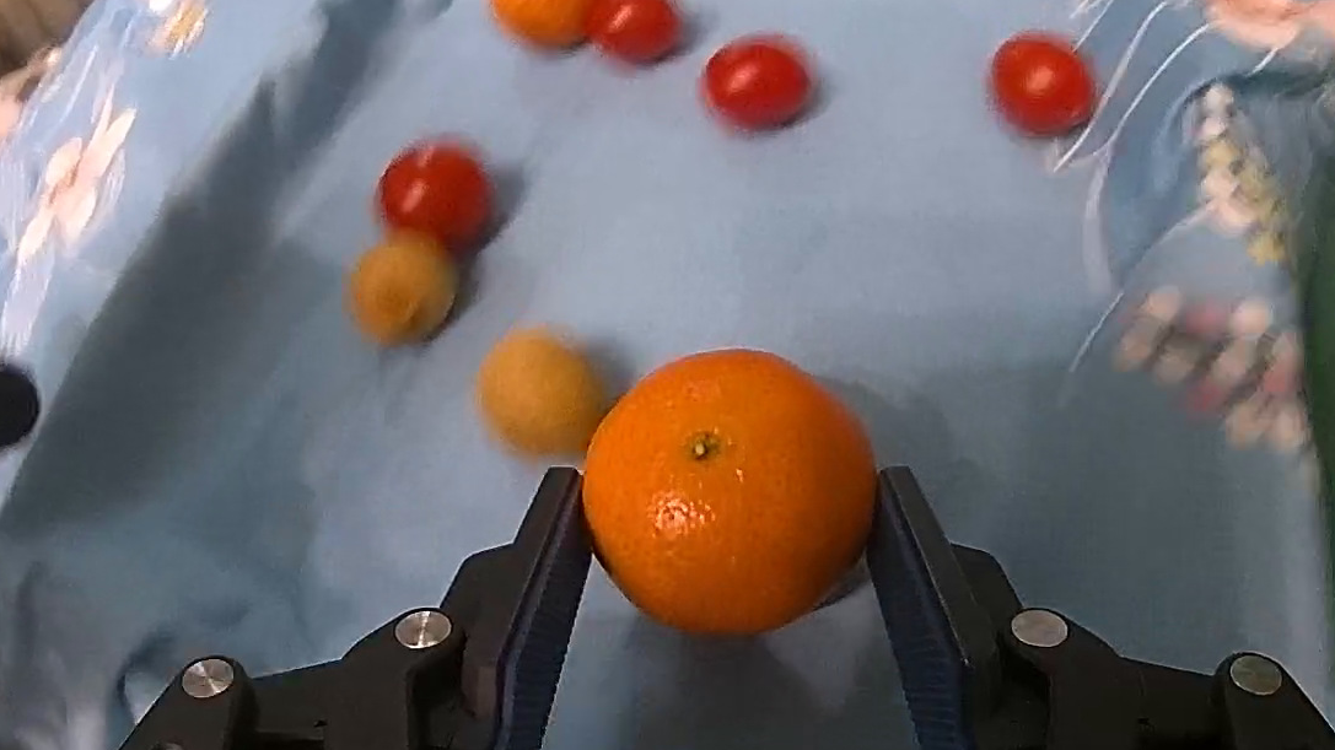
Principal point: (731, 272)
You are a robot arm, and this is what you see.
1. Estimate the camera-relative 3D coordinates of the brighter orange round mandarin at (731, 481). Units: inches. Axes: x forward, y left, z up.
[3.8, 0.0, -1.0]
